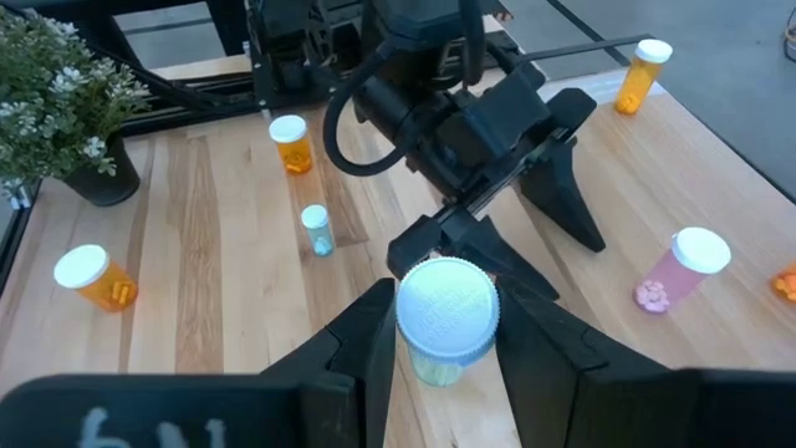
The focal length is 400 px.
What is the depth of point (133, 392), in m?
0.035
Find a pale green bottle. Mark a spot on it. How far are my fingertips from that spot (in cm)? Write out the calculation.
Where the fingertips would meet: at (443, 294), depth ≈ 10.9 cm
Pale green bottle: at (444, 325), depth ≈ 9.4 cm
Ahead = object depth − fingertip depth = 9.4 − 10.9 = -1.5 cm
Right of the fingertips ≈ -0.1 cm
Down from the fingertips ≈ 0.5 cm
Distance = √(ahead² + right² + down²) = √((-1.5)² + (-0.1)² + 0.5²) = 1.6 cm
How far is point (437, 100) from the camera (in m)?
0.279
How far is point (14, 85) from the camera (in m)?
0.363
